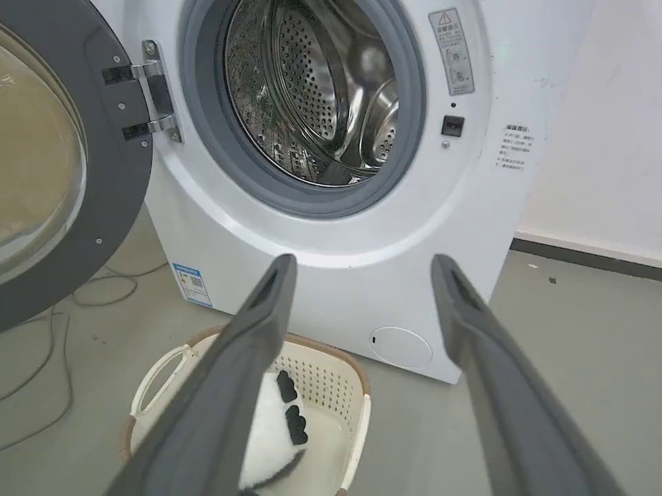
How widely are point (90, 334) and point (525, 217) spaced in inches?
42.96

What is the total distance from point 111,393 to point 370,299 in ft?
1.72

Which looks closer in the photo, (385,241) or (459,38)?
(459,38)

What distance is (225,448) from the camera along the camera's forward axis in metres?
0.06

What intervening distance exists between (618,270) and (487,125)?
80.9 cm

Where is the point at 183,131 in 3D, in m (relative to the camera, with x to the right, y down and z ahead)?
(-0.225, -0.178, 0.532)

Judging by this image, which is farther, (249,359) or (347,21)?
(347,21)

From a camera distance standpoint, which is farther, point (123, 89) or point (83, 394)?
point (83, 394)

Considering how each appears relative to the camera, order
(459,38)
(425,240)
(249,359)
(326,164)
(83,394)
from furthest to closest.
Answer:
(326,164) > (83,394) > (425,240) > (459,38) > (249,359)

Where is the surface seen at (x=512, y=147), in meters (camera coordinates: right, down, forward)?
(0.191, -0.107, 0.340)

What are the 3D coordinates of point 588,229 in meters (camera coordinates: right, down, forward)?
(0.668, -0.047, 0.819)

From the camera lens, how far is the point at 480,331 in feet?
0.25

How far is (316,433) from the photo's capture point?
57.4 centimetres

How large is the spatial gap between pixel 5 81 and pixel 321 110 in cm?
59.1

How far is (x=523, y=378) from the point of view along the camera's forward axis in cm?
6.6

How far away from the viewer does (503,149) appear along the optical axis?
0.35 meters

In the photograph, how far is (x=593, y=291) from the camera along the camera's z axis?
812 mm

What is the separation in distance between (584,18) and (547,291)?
2.370 ft

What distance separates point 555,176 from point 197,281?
2.838 ft

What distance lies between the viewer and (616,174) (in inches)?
28.49

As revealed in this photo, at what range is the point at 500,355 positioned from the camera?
0.233 ft

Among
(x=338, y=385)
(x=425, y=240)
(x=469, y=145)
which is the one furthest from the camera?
(x=338, y=385)

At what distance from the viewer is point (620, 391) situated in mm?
602
